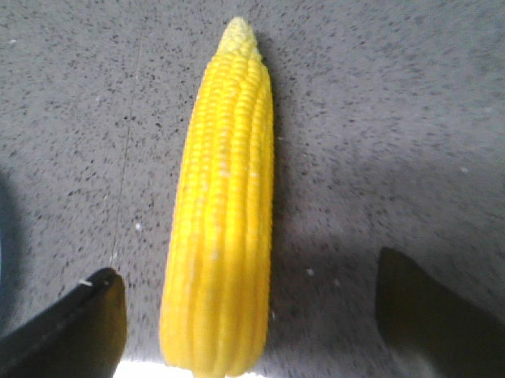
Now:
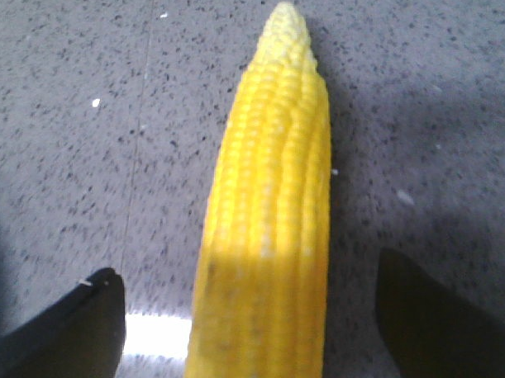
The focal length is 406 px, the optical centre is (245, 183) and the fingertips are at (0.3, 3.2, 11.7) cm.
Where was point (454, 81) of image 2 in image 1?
[364, 71]
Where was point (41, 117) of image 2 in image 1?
[54, 110]
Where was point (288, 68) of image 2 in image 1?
[238, 56]
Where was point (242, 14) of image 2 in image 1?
[210, 31]
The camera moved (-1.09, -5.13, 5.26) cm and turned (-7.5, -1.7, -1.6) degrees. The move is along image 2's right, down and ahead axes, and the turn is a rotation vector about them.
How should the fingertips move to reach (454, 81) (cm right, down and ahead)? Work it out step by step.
In image 1: (364, 71)
Lens distortion: small
Corrected for the turn = (364, 71) rotated by (7.5, 1.7, 1.6) degrees = (387, 14)
Disparity in x = 387 - 454 = -67 px
Pixels from centre = 387 - 245 = 142 px
Depth = (focal length × move right - pixels from centre × move ahead) / disparity = (406 × (-1.09) - 142 × 5.26) / (-67) = (-442.54 - 746.92) / (-67) = -1189.46 / (-67) = 17.8 cm
Right of the camera = (x - centre x) × depth / focal length = (454 - 245) × 17.8 / 406 = 9.2 cm
Down from the camera = (y - centre y) × depth / focal length = (81 - 183) × 17.8 / 406 = -4.5 cm
Offset = (right, down, depth) - fingertips = (9.2, -4.5, 17.8) - (0.3, 3.2, 11.7) = (8.9, -7.7, 6.1) cm
Between the fingers? no
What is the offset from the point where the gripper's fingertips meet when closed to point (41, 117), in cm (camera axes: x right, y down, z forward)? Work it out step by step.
In image 1: (54, 110)
Lens distortion: small
Corrected for the turn = (54, 110) rotated by (7.5, 1.7, 1.6) degrees = (65, 50)
Disparity in y = 50 - 117 = -67 px
Pixels from centre = 50 - 183 = -133 px
Depth = (focal length × move down - pixels from centre × move ahead) / disparity = (406 × (-5.13) - (-133) × 5.26) / (-67) = (-2082.78 - (-699.58)) / (-67) = -1383.2 / (-67) = 20.6 cm
Right of the camera ≈ -10.2 cm
Down from the camera ≈ -3.3 cm
Offset = (right, down, depth) - fingertips = (-10.2, -3.3, 20.6) - (0.3, 3.2, 11.7) = (-10.5, -6.5, 8.9) cm
Between the fingers? no
